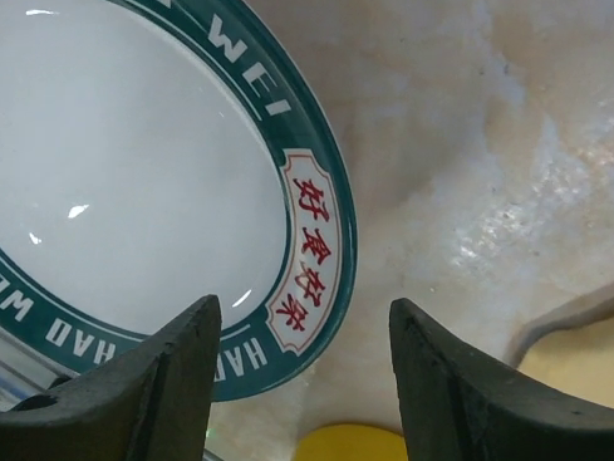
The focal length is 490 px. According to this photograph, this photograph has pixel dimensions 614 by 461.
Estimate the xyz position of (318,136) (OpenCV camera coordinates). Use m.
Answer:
(0.003, -0.026, 0.136)

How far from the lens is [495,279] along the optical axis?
0.572 feet

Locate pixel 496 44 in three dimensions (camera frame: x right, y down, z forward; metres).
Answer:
(0.051, -0.050, 0.134)

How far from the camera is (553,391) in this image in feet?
0.27

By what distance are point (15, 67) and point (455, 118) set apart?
15.5 centimetres

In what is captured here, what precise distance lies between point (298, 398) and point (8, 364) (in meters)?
0.19

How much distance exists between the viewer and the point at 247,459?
28.6cm

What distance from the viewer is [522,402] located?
0.07 meters

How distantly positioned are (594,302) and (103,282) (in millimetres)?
205

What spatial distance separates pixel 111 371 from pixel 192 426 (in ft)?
0.10

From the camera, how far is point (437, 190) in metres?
0.16

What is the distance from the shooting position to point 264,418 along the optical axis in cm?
25.9

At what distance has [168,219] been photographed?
0.20 meters

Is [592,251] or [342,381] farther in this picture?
[342,381]

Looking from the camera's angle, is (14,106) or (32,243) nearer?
(14,106)

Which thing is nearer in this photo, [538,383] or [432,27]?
[538,383]

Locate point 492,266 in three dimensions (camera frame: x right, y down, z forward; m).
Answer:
(0.065, 0.013, 0.172)

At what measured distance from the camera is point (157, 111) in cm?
17.4

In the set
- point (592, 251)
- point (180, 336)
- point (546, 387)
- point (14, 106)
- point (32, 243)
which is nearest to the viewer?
point (546, 387)

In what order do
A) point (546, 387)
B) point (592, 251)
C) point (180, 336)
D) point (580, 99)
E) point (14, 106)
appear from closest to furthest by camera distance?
point (546, 387) → point (180, 336) → point (580, 99) → point (592, 251) → point (14, 106)

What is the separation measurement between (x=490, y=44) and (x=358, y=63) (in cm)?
3.7

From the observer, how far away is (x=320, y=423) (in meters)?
0.25

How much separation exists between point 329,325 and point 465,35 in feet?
0.33
